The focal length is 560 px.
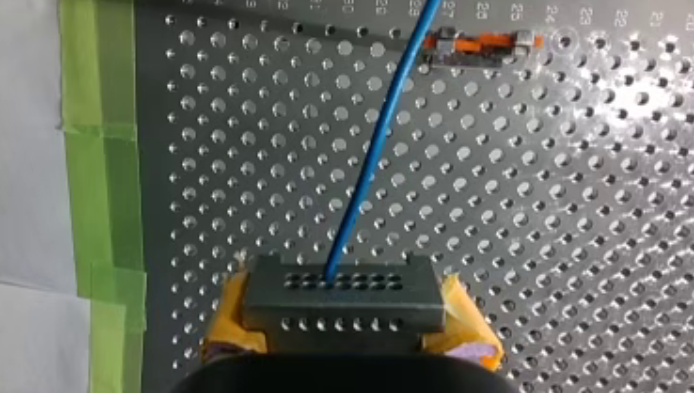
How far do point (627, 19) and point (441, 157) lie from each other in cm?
13.2

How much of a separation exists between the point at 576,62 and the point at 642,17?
0.140 ft

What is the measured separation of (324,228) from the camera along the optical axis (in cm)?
38.0

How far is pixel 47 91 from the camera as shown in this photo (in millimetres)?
374

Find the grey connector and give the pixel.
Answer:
(345, 298)

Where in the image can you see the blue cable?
[384, 132]

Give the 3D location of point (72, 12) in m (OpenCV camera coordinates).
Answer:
(-0.174, -0.117, 0.360)

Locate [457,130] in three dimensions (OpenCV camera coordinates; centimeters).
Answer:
(7.0, -4.1, 35.9)

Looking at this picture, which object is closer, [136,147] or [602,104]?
[602,104]

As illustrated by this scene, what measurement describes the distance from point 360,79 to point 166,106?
12.7 centimetres

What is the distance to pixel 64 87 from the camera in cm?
37.2

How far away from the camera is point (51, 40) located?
36.6 cm

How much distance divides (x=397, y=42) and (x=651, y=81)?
15.3cm

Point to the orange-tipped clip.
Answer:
(482, 40)

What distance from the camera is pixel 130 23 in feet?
1.178

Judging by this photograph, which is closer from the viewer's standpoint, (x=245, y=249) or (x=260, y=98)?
(x=260, y=98)

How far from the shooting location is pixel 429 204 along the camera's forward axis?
37.1 centimetres

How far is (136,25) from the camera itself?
0.359 m

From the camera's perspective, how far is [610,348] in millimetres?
385

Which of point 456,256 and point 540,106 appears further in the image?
point 456,256
